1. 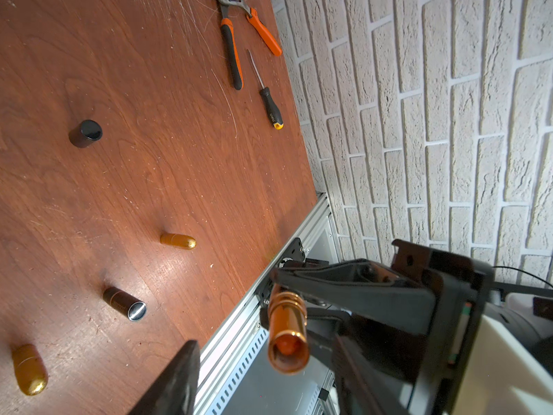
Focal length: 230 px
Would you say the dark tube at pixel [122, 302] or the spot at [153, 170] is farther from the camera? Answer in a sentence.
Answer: For the dark tube at pixel [122, 302] versus the spot at [153, 170], the deeper object is the spot at [153, 170].
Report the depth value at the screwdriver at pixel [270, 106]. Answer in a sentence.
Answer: The screwdriver at pixel [270, 106] lies at roughly 52.6 cm from the camera.
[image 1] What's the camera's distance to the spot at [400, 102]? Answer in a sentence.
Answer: The depth at the spot at [400, 102] is 55.0 cm.
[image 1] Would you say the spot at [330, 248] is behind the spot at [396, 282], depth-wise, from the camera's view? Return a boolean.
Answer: true
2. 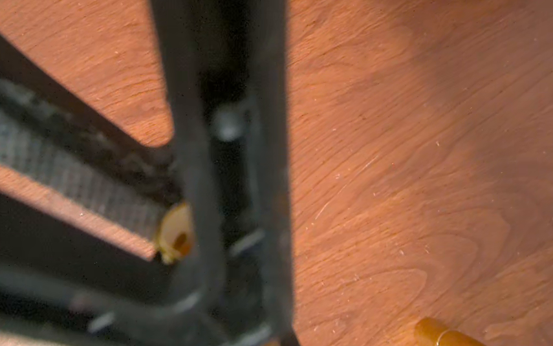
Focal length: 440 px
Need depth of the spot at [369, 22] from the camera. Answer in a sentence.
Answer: In this image, the depth of the spot at [369, 22] is roughly 31.6 cm.
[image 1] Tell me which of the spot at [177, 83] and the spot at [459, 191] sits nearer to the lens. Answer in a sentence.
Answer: Looking at the spot at [177, 83] and the spot at [459, 191], the camera sits closer to the spot at [177, 83].
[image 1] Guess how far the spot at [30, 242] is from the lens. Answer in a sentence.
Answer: The spot at [30, 242] sits 23.3 cm from the camera.
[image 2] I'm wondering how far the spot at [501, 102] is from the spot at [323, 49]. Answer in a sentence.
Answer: The actual distance between the spot at [323, 49] and the spot at [501, 102] is close to 12.7 cm.
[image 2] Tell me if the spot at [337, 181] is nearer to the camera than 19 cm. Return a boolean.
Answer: false
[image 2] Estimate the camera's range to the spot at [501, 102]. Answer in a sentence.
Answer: The estimated depth of the spot at [501, 102] from the camera is 31.7 cm.
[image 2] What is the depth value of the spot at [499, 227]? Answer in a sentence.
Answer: The spot at [499, 227] lies at roughly 30.8 cm from the camera.
